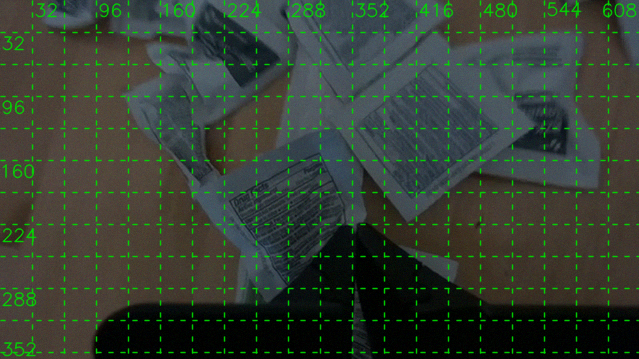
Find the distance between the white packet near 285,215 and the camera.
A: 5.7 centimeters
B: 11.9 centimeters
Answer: B
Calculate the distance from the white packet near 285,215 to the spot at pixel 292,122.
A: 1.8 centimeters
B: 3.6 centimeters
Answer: B
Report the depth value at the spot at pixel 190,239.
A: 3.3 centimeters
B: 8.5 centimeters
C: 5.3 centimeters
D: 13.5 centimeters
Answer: D
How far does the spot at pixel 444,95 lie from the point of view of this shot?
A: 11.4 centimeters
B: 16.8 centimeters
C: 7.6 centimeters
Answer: A
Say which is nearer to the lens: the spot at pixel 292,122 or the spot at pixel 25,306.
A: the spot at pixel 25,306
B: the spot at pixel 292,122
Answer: B
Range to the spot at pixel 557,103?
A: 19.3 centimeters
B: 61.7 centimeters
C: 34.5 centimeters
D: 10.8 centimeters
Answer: D
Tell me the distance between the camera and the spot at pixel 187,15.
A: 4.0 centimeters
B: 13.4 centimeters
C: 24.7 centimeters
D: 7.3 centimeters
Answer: B
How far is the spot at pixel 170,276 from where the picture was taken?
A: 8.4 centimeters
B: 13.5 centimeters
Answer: B
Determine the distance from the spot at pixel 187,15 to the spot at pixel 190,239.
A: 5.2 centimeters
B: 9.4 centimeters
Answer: B
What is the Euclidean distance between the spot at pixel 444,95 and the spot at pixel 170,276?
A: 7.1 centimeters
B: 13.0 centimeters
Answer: B
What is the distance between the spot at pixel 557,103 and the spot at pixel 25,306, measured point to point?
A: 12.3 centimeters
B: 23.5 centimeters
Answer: B
